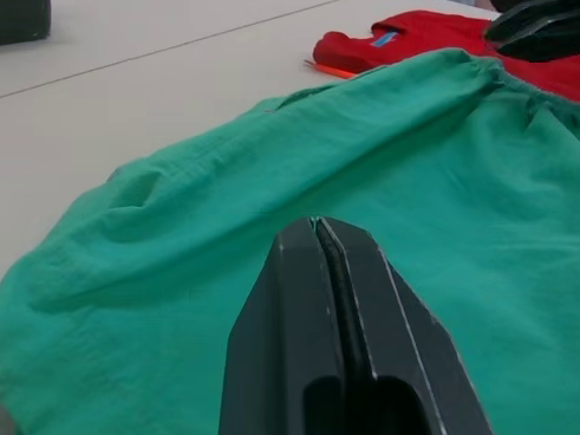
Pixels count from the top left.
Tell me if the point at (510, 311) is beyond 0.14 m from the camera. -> yes
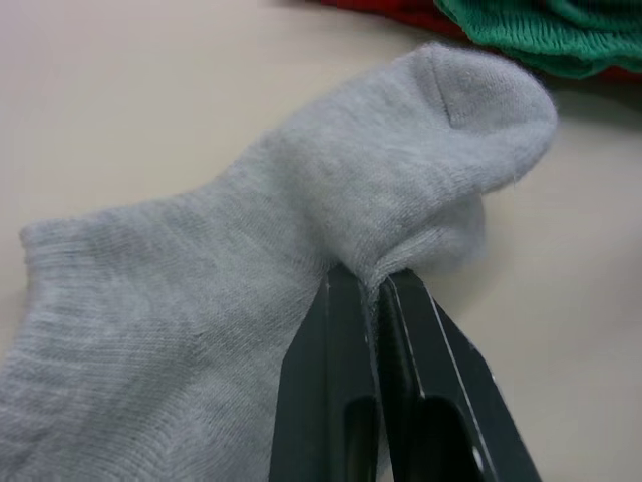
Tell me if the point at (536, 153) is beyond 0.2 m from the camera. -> no
